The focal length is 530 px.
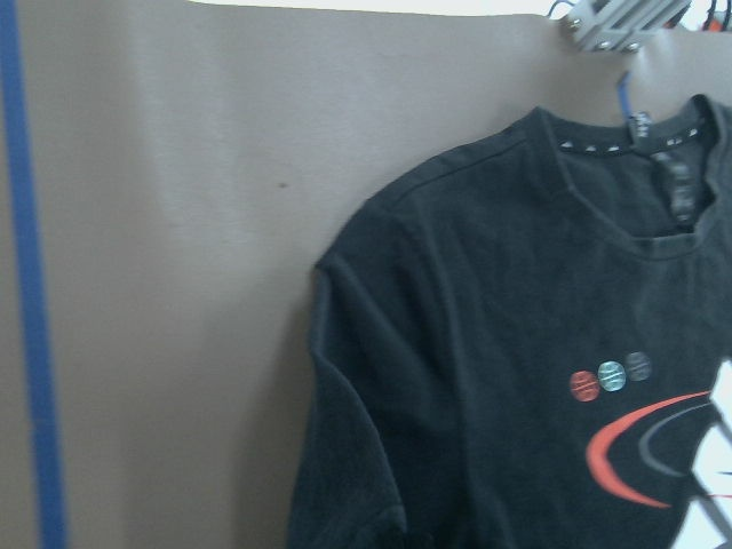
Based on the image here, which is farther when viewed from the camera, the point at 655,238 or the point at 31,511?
the point at 655,238

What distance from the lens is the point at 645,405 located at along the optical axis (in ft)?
1.078

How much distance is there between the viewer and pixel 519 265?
0.323m

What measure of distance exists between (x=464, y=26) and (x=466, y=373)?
0.243 m

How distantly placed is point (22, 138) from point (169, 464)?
165 mm

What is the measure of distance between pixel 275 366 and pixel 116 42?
0.188 meters

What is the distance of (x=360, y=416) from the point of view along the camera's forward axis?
0.814 ft

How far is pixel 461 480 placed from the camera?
268 mm

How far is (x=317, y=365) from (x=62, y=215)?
0.447 feet

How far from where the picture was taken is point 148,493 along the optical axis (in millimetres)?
223

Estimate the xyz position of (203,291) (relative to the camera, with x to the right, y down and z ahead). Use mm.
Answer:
(-78, 6, 255)

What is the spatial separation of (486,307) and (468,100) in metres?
0.143

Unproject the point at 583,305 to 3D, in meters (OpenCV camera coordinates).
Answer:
(0.135, 0.018, 0.332)

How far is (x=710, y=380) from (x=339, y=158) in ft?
0.938

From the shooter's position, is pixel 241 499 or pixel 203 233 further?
pixel 203 233

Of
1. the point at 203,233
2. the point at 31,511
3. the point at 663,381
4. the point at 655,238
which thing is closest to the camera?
the point at 31,511

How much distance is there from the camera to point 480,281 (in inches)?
12.25

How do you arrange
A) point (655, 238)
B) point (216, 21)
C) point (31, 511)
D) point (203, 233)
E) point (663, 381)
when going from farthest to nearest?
point (655, 238)
point (663, 381)
point (216, 21)
point (203, 233)
point (31, 511)

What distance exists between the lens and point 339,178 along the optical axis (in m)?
0.302

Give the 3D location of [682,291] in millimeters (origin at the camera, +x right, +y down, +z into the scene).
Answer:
(218, 9, 366)

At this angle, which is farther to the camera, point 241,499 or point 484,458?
point 484,458

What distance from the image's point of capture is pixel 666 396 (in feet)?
1.104

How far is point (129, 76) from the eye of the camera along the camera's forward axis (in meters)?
0.275
